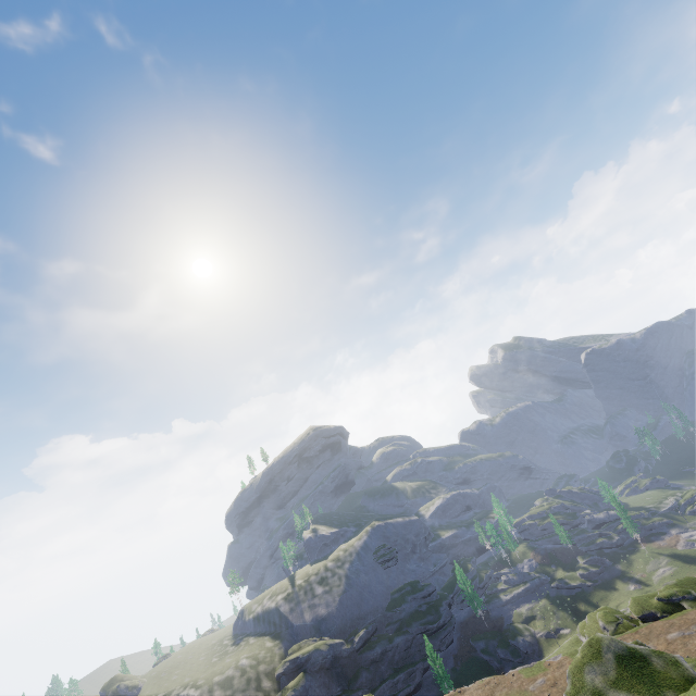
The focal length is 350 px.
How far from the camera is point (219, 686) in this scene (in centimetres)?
7644

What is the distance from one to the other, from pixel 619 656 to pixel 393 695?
222ft

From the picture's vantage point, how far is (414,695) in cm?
7719

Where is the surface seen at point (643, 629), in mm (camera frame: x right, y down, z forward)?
(34919, 33247, 41156)

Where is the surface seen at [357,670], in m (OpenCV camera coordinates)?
(2.06, 71.87, 77.56)

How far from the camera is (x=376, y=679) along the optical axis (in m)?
76.7

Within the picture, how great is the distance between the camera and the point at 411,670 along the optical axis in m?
77.9

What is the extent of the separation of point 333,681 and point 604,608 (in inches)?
2320

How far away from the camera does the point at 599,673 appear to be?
28.7 metres

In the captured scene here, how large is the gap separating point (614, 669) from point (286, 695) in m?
67.5

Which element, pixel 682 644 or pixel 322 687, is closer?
pixel 682 644

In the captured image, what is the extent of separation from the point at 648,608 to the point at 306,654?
66.2 m

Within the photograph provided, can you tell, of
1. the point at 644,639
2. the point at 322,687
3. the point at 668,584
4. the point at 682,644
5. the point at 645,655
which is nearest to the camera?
the point at 645,655

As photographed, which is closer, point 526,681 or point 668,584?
point 526,681

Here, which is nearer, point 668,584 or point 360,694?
point 668,584

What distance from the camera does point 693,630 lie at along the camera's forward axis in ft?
124

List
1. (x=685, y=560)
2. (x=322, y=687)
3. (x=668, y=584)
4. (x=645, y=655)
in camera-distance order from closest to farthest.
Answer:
1. (x=645, y=655)
2. (x=668, y=584)
3. (x=322, y=687)
4. (x=685, y=560)

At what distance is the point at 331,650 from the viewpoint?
253 feet

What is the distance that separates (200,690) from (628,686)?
88.1 meters

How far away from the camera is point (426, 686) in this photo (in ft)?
258

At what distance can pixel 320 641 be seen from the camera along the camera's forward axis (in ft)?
262

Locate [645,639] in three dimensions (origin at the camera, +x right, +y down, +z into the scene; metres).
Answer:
(33.76, 33.14, 39.50)

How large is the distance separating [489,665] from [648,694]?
71.6m
